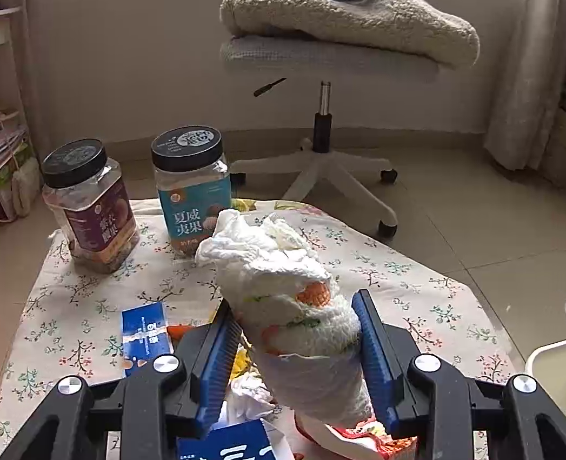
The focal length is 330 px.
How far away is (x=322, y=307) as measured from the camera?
0.321ft

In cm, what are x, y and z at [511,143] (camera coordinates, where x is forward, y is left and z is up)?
(115.6, -98.2, 36.7)

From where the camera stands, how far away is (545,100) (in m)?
1.031

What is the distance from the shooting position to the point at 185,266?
437mm

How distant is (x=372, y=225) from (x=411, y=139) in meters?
0.673

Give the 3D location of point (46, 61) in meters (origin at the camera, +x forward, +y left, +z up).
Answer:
(0.928, 0.928, 0.637)

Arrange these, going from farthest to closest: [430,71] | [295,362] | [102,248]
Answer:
[430,71] > [102,248] > [295,362]

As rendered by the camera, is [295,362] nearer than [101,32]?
Yes

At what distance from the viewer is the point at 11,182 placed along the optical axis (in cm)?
88.7

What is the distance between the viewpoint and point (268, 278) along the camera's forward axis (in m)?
0.095

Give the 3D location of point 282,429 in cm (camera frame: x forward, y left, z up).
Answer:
(27.6, 0.2, -18.9)

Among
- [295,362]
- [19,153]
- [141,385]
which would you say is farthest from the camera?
[19,153]

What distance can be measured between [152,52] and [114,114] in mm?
289

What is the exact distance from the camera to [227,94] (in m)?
1.189

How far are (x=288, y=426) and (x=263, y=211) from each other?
13.38 inches

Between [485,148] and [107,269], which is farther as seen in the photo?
[485,148]

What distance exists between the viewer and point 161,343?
1.065 feet

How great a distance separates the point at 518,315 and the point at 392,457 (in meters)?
0.699

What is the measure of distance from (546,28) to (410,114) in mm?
747

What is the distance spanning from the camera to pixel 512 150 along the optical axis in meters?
1.166

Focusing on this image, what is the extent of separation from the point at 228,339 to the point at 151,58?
1.247 metres

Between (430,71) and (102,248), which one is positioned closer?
(102,248)

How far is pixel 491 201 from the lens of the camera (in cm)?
107.7
